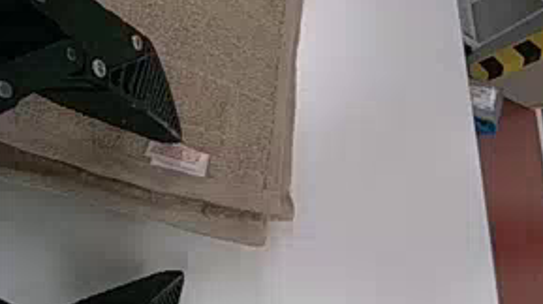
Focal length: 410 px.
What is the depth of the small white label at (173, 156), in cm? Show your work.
Physical span: about 3.1 cm
Edges: (147, 149), (207, 165)
Span in pixels = sqrt((207 - 147)^2 + (165 - 149)^2) = 62 px
Depth = focal length * physical span / span in pixels = 410 * 3.1 / 62 = 20.5 cm
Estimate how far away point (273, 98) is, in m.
0.252
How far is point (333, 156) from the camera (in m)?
0.295
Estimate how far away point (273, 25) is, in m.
0.260
